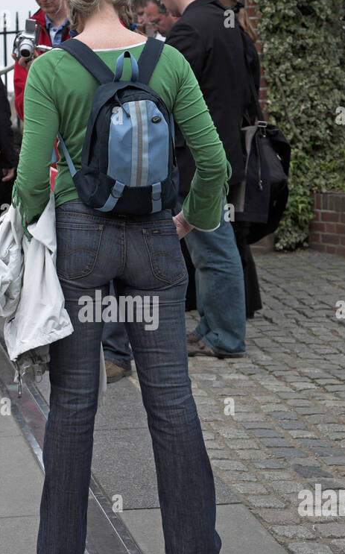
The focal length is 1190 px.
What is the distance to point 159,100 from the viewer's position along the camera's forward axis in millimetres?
3500

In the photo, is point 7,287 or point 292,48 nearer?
point 7,287

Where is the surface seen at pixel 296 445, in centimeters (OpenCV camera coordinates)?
(58, 78, 552)

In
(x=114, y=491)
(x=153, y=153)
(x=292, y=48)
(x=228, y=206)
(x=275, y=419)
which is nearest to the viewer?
(x=153, y=153)

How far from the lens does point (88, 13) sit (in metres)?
3.62

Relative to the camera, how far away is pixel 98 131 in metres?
3.43

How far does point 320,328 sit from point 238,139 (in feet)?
5.37

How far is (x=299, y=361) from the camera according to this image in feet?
23.5

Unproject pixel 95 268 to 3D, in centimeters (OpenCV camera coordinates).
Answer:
(-24, -3, 362)

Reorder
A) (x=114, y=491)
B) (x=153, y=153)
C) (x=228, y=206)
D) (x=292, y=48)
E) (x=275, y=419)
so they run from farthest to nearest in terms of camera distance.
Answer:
1. (x=292, y=48)
2. (x=228, y=206)
3. (x=275, y=419)
4. (x=114, y=491)
5. (x=153, y=153)

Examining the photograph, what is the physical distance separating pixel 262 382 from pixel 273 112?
5.08 meters

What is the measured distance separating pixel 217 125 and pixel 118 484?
2721mm

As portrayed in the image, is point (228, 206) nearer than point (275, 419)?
No

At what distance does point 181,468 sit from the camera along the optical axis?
3.75 metres

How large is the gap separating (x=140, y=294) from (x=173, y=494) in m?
0.66

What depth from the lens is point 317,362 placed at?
7.13m

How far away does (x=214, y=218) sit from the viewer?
3.89 metres

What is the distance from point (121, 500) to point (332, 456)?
3.80 ft

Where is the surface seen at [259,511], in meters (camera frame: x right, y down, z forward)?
(0.34, 0.92, 4.61)

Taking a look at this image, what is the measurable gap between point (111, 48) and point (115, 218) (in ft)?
1.66

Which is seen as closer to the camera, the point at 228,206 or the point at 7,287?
the point at 7,287

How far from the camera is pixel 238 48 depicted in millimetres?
6955

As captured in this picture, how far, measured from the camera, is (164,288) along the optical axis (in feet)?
12.1
